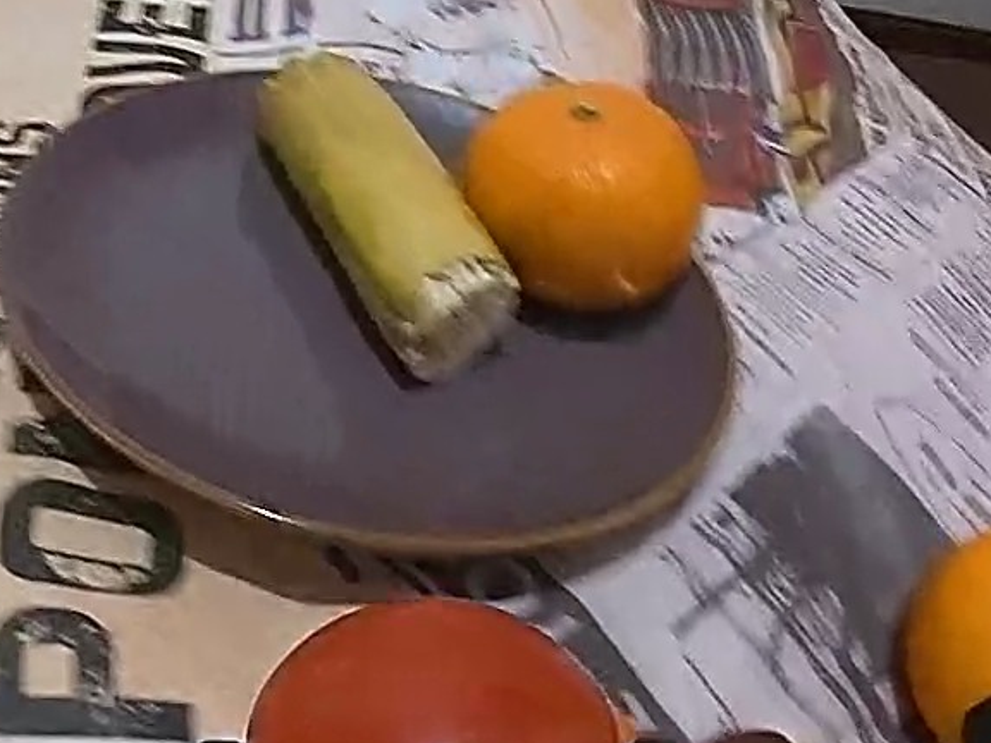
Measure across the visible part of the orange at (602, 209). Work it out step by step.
Real size ≈ 6.5 cm
Endpoints: (527, 91), (658, 295)
Size in pixels = √((658 - 527)² + (295 - 91)²) = 242 px
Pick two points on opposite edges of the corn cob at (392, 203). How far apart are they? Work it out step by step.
Real size ≈ 3.5 cm
Endpoints: (329, 245), (444, 170)
Size in pixels = √((444 - 329)² + (245 - 170)²) = 137 px
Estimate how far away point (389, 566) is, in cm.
23.0
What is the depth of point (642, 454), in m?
0.247
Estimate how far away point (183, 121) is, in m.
0.292
